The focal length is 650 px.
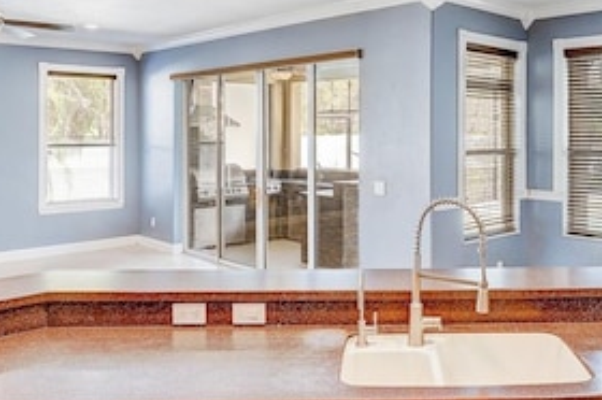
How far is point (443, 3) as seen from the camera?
16.0 ft

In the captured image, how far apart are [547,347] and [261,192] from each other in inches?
193

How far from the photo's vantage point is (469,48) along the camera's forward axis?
17.2 ft

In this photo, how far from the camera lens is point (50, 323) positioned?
2523 mm

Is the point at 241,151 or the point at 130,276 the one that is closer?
the point at 130,276

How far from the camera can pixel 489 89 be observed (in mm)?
5455

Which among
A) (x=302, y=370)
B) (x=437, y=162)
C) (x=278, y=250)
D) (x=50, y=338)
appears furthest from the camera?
(x=278, y=250)

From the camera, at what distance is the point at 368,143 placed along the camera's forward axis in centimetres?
550

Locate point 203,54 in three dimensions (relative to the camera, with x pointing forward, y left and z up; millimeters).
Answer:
(7564, 1081, 1681)

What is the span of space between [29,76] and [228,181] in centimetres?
279

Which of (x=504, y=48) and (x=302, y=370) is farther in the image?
(x=504, y=48)

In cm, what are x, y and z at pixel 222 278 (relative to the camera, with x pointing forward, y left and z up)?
(263, 29, -30)

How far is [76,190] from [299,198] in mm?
3610

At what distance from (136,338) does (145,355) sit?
0.20m

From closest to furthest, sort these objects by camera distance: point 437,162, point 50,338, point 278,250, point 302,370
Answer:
point 302,370 < point 50,338 < point 437,162 < point 278,250

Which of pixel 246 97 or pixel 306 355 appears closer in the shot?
pixel 306 355

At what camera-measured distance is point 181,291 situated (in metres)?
2.48

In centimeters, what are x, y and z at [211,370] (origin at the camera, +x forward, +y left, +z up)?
(198, 24, -48)

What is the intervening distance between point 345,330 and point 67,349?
2.93 ft

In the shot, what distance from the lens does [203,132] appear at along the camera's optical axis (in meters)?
7.84

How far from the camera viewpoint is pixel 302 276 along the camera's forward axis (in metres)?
2.67

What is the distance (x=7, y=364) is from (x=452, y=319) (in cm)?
141

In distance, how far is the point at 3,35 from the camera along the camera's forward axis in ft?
24.9
